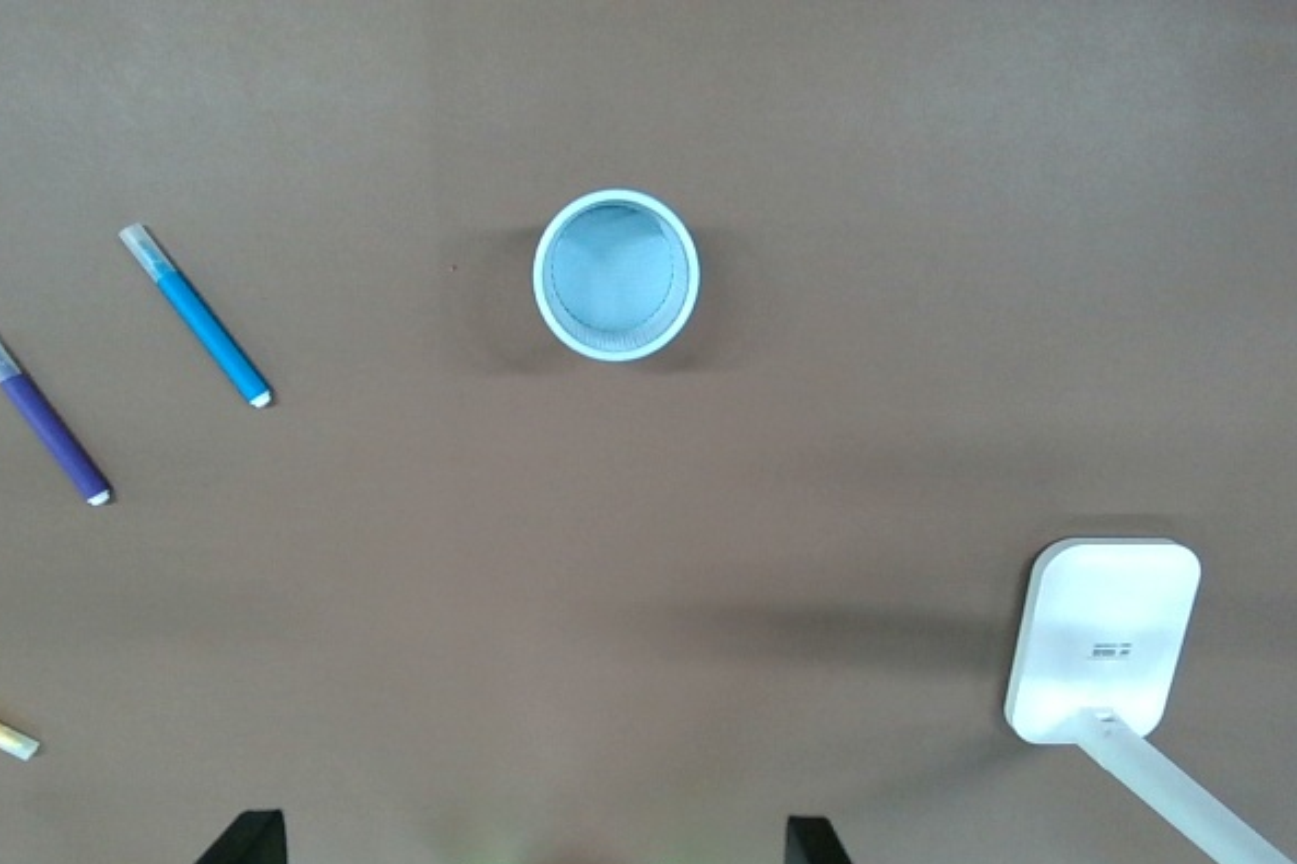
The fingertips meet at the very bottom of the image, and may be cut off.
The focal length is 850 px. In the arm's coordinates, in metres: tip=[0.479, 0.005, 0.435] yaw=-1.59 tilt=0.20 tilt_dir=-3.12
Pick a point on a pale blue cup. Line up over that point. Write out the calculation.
Pale blue cup: pixel (617, 274)
Spot straight below the gripper: (574, 417)
Offset right in the picture ≈ 0.030 m
Offset up in the picture ≈ 0.095 m
Picture right, in the arm's axes = (cos(yaw), sin(yaw)) = (cos(-1.59), sin(-1.59)) = (-0.019, -1.000)
Picture up, in the arm's axes = (-sin(yaw), cos(yaw)) = (1.000, -0.019)
Move = offset right · picture right + offset up · picture up = 0.030 · (-0.019, -1.000) + 0.095 · (1.000, -0.019) = (0.094, -0.032) m
New position = tip + move = (0.479, 0.005) + (0.094, -0.032) = (0.573, -0.027) m
Distance to move = √(0.094² + (-0.032)²) = 0.099 m
Already lined up (within 0.02 m)? 0.099 ≥ 0.02, so no
